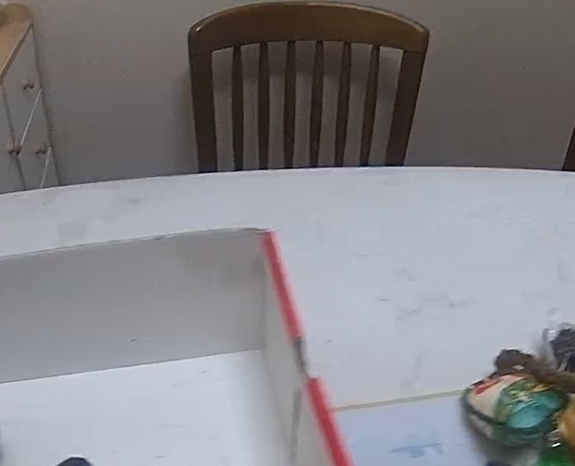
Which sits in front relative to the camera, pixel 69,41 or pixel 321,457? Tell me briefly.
Pixel 321,457.
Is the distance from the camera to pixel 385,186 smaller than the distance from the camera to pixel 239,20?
Yes.
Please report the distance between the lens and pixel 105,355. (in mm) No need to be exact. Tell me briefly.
About 410 millimeters from the camera.
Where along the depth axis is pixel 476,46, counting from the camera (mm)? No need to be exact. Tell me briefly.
Estimated at 1302 millimeters.
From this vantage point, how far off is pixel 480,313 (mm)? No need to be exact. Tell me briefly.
Close to 488 millimeters.
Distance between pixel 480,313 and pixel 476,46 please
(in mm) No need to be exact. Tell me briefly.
Straight line: 990 millimeters.
